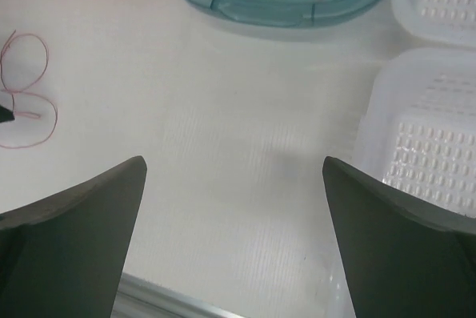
[INFO] jaw tip to the teal bin seen at column 274, row 14 distance (centimeters): 21
